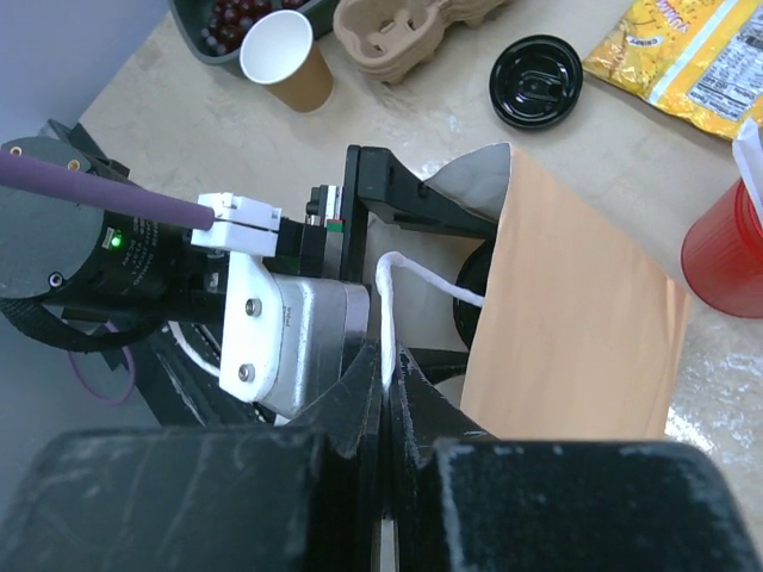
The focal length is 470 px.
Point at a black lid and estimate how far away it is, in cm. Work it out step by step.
Location: (537, 76)
Opposite edges: (536, 36), (536, 128)
Size in the image = 128 - 36 = 92 px
Physical size ≈ 8.9 cm
Distance from the camera = focal length * physical size / size in the image = 470 * 8.9 / 92 = 45.5 cm
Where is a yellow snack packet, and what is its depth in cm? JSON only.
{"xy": [687, 56], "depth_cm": 43.0}
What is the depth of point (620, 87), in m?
0.453
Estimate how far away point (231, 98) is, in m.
0.630
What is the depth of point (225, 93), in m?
0.635
